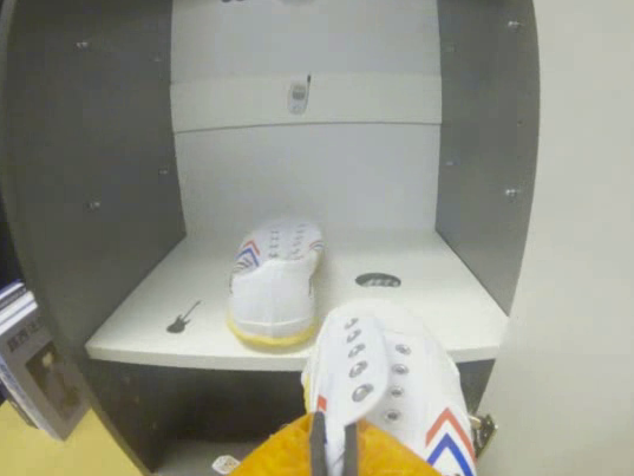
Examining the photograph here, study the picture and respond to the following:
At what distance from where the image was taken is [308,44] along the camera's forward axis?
42.6cm

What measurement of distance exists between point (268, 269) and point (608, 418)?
0.222 m

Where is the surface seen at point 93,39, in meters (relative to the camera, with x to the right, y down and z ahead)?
(-0.201, -0.208, 0.260)

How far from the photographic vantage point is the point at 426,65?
428mm

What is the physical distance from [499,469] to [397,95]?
0.469 meters

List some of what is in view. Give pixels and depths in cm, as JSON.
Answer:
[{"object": "white shelf", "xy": [163, 310], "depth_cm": 31.7}, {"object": "shoe cabinet", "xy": [92, 121], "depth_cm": 28.5}]

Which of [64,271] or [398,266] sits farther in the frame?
[398,266]

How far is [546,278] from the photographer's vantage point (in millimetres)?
206

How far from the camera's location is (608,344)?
0.472ft

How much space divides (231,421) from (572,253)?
1.335 feet

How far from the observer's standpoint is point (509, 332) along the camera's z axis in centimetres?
24.7

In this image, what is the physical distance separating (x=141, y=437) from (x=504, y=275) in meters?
0.392

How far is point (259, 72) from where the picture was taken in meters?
0.440

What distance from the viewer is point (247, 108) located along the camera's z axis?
17.94 inches

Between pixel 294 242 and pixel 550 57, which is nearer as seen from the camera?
pixel 550 57

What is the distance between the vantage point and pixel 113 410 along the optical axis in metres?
0.281

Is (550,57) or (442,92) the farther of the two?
(442,92)

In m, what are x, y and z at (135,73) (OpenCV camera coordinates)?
(-0.198, -0.207, 0.352)
